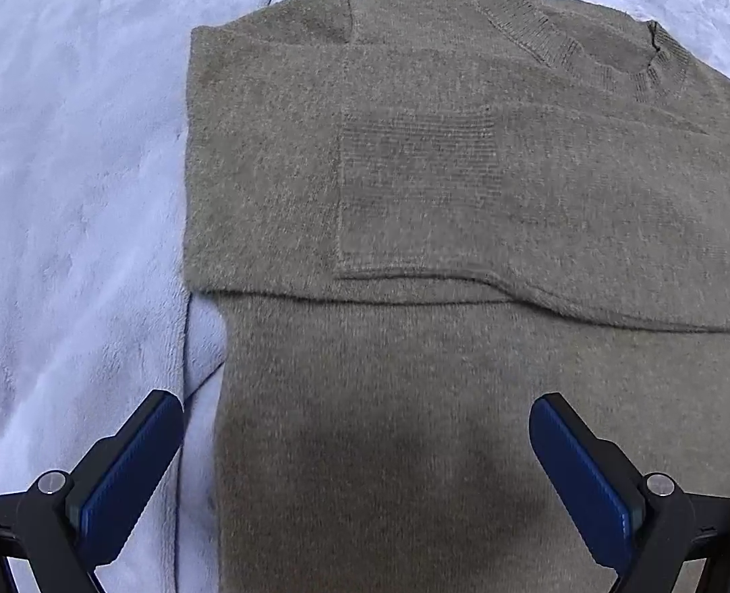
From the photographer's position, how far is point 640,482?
0.066m

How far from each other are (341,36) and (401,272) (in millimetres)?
141

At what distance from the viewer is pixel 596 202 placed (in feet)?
0.624

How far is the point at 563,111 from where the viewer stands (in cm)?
19.5

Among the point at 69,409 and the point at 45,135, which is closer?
the point at 69,409

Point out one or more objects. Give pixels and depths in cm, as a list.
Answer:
- taupe knit sweater (485, 233): 18.1 cm
- lavender plush blanket (12, 185): 17.3 cm

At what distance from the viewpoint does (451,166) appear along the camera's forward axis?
186 mm

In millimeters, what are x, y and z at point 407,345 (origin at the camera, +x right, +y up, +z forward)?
(18, -21, 172)

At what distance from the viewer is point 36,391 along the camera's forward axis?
15.6 cm

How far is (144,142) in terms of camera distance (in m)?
0.191

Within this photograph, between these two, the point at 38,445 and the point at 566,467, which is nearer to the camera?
the point at 566,467

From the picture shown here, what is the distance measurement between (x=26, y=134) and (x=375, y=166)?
218 mm

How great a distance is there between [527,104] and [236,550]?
0.261 metres

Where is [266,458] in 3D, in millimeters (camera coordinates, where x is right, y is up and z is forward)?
(-40, -68, 160)

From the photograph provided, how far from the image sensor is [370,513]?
0.518ft

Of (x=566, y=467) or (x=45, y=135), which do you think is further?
(x=45, y=135)

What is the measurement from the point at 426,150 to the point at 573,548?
8.14 inches

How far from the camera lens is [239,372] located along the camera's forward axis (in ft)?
0.534
